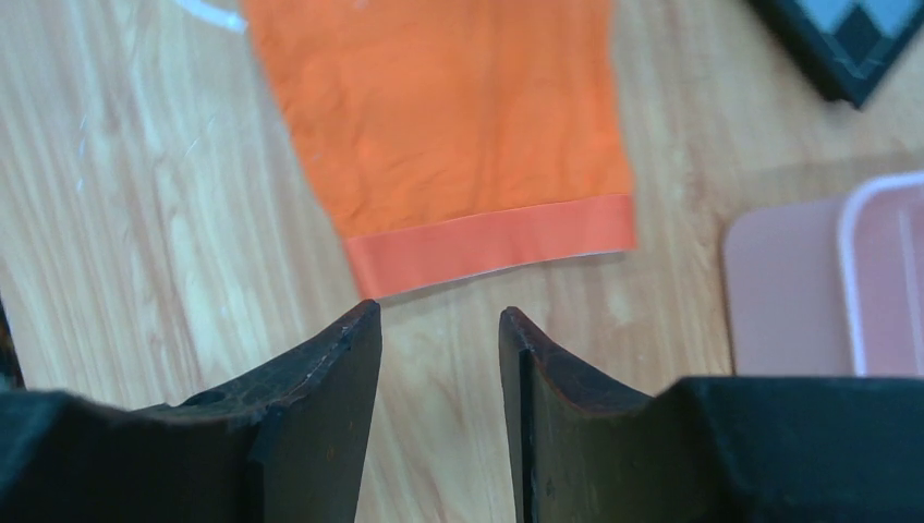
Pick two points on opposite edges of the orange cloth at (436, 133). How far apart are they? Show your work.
True size ≈ 17.7 cm
Opposite edges: (296, 150), (615, 113)
Apparent size = √((615 − 296)² + (150 − 113)²) = 321 px
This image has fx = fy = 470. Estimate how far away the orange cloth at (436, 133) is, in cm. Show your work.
Distance from the camera = focal length × true size ÷ apparent size = 470 × 17.7 ÷ 321 = 25.9 cm
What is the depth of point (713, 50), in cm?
29.1
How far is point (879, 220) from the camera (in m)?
0.279
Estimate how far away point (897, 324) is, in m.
0.297
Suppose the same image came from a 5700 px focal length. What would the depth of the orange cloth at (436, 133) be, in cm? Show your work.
Distance from the camera = focal length × true size ÷ apparent size = 5700 × 17.7 ÷ 321 = 314.3 cm
